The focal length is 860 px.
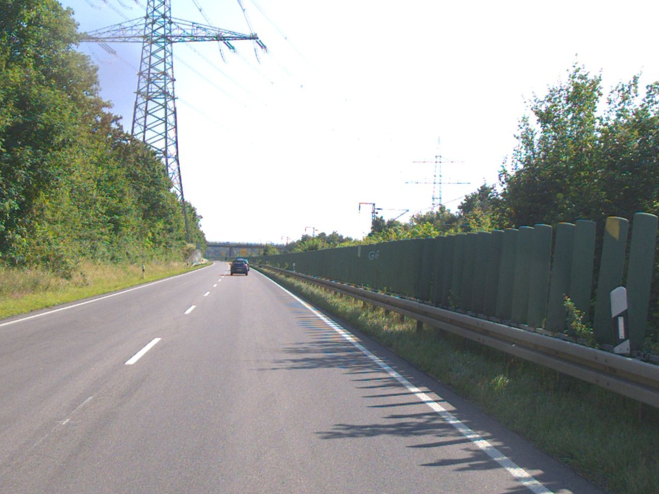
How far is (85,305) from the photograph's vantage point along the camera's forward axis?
27.2 m

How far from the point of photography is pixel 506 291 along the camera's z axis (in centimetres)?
1208

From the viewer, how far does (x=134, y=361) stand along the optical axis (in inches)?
505

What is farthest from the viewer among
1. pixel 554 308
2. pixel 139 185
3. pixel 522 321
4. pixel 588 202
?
pixel 139 185

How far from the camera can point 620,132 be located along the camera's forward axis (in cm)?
1497

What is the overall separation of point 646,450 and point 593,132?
1063 centimetres

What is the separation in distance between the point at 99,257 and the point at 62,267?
17113 mm

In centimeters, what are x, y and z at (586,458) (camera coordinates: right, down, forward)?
(199, 157, 685)

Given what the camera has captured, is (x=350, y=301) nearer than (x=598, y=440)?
No

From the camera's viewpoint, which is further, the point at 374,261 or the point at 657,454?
the point at 374,261

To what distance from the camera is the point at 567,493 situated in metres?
5.92

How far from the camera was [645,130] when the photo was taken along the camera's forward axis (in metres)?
14.2

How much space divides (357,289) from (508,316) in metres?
12.9

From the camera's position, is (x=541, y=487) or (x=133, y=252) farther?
(x=133, y=252)

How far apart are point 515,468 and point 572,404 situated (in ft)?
7.35

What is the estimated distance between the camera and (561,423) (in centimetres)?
787

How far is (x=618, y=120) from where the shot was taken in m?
15.5

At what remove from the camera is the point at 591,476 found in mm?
6550

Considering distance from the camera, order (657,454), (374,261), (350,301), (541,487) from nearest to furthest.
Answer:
(541,487) < (657,454) < (374,261) < (350,301)

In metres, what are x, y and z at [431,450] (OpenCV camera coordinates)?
(0.84, 1.59, 7.15)

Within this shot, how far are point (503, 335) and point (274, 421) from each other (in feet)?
12.7

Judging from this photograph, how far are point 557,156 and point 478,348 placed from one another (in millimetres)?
5126

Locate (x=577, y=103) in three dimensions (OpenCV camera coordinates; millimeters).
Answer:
(4446, -2465, 15911)
